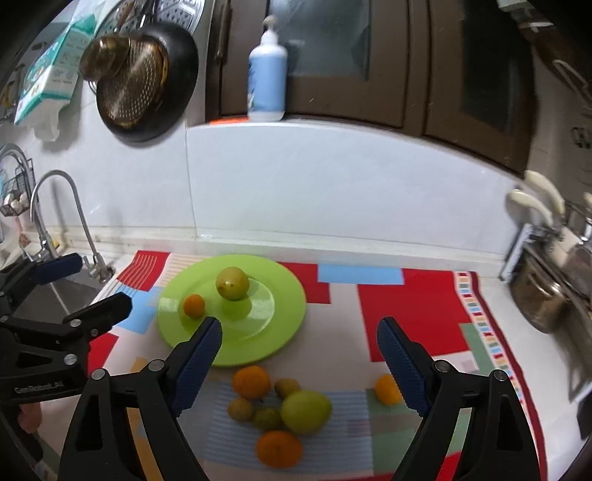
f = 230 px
The spot at (161, 315) appears at a camera distance of 27 centimetres.
The spot at (335, 162) appears at a camera distance of 33 centimetres.
The spot at (370, 82) appears at a camera distance of 30 centimetres.
The spot at (302, 157) appears at a camera distance of 32 centimetres.
